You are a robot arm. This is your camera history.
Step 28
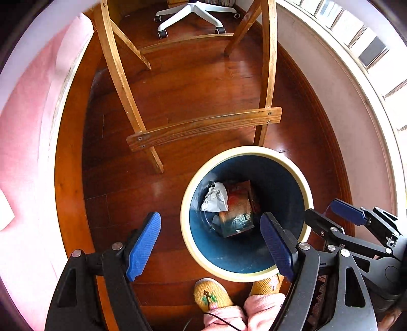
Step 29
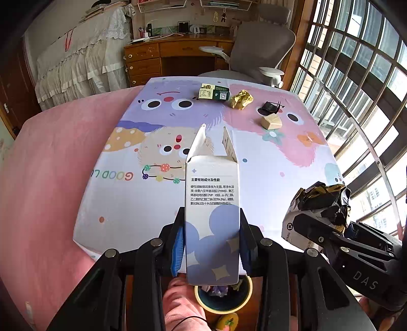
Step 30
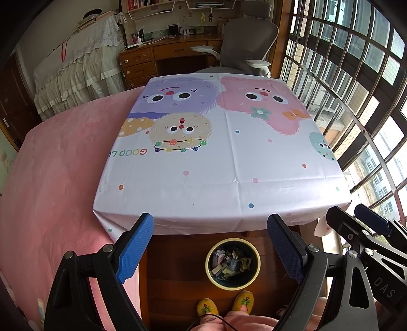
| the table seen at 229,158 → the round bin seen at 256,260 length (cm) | 59.4 |
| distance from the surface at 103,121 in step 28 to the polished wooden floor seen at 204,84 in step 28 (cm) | 52.9 |
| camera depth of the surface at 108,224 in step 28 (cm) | 54.6 |
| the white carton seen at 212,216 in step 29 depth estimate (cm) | 9.6 |
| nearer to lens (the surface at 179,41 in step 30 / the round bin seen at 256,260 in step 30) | round bin seen at 256,260 in step 30 |
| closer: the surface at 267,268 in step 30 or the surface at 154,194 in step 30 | surface at 154,194 in step 30 |
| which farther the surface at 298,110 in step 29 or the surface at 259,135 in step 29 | surface at 298,110 in step 29 |
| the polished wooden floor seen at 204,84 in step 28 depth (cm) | 66.9 |
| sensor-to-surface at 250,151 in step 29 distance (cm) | 39.5 |
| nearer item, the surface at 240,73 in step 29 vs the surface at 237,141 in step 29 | surface at 237,141 in step 29 |
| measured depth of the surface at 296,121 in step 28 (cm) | 61.0 |
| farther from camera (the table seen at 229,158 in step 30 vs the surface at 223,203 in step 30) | table seen at 229,158 in step 30 |
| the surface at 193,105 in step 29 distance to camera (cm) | 50.5 |
